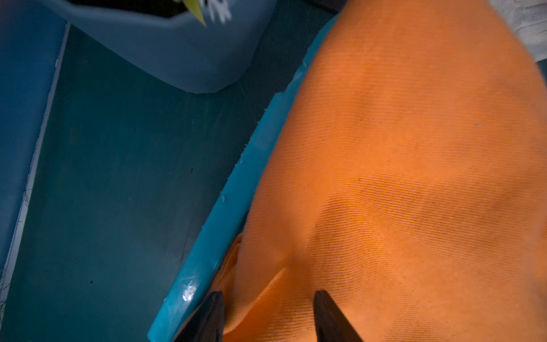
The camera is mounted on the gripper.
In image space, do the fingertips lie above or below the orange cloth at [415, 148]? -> The fingertips appear below the orange cloth at [415, 148] in the photo.
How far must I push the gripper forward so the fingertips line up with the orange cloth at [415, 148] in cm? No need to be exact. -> Approximately 3 centimeters.
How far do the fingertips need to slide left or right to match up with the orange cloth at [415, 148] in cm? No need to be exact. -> Approximately 7 centimeters to the right.
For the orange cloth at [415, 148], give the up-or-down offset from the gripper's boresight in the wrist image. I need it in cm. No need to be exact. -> Should be 6 centimeters up.
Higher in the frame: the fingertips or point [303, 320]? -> In the frame, the fingertips appear higher than point [303, 320].
